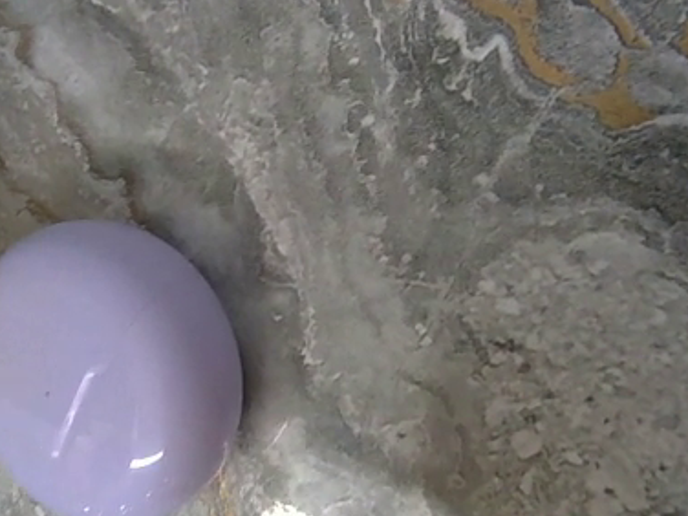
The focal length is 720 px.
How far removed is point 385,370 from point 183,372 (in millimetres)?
29

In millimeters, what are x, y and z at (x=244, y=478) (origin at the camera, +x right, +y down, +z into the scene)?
(-17, 37, 117)

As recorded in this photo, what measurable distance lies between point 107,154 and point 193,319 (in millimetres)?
38

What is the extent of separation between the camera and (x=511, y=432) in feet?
0.318

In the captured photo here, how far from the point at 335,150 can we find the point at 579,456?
5.3cm

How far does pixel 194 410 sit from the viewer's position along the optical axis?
0.099m

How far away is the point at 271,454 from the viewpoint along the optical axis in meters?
0.114

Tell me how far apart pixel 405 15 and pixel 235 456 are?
7.3cm

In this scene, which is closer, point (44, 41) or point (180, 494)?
point (180, 494)

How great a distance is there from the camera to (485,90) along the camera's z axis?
0.307 ft

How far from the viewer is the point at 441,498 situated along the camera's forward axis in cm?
10.2

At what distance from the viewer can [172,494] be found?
0.332 feet

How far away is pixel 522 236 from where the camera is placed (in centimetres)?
9.4

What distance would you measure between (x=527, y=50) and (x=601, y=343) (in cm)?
3.8

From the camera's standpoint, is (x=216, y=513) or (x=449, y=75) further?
(x=216, y=513)

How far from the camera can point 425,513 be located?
0.341 feet

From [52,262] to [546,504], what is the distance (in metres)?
0.078

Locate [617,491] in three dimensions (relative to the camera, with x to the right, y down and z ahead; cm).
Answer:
(3.6, 3.0, 9.2)

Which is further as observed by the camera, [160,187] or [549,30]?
[160,187]

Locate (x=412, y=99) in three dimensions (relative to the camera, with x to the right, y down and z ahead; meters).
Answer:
(0.009, -0.021, 0.098)

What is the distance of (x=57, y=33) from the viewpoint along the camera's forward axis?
0.122 meters
